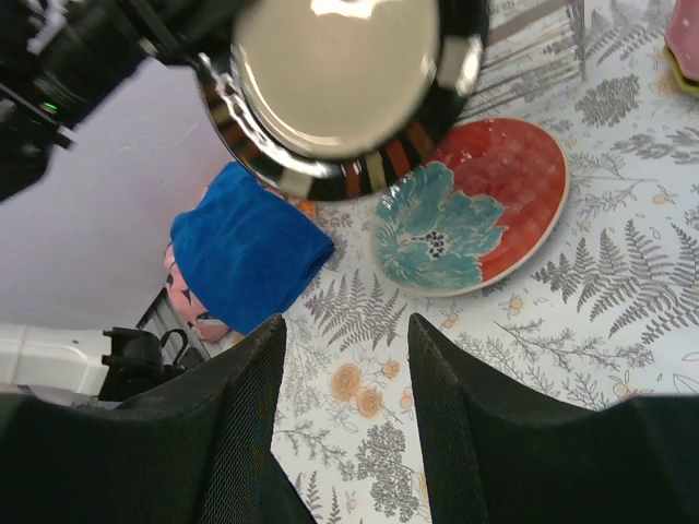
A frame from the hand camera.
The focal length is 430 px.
[request] How far away from the viewer does the surface at column 362, row 115 sit (inches)? Just the number.
[reply] 11.7
[request] Need depth of the surface at column 248, row 504 from the camera. [inches] Just the number.
[reply] 3.7
[request] Compare the depth of the surface at column 489, row 233 and the surface at column 291, row 194; which is closer to the camera?
[reply] surface at column 291, row 194
[request] Estimate the extra distance from the camera to the surface at column 376, row 403 compared with the surface at column 323, row 56. [inches] Just the number.
[reply] 4.6
[request] Is the surface at column 404, row 292 less than 30 inches away from where the picture was taken? Answer yes or no.
[reply] yes
